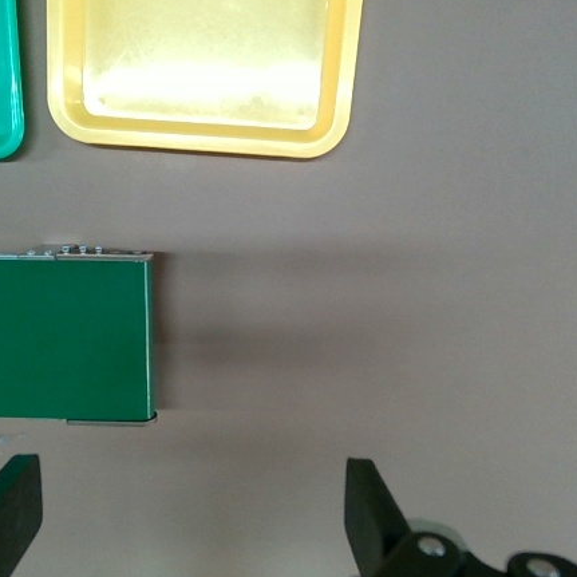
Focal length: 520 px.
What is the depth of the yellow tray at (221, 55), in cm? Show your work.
True span: about 26.5 cm
Edges: (48, 58), (355, 58)
Apparent span = 355 - 48 = 307 px
Distance from the camera = focal length * true span / apparent span = 520 * 26.5 / 307 = 44.9 cm
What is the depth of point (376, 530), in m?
0.115
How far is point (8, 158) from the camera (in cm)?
49.3
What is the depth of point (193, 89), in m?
0.474
